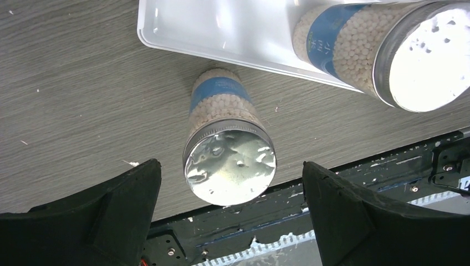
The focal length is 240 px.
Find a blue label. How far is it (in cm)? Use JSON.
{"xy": [219, 85], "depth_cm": 20.0}
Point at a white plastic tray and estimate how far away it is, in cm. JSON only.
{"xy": [235, 31], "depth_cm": 24.6}
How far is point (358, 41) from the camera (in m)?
0.15
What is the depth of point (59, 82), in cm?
24.8
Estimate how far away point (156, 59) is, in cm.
25.0
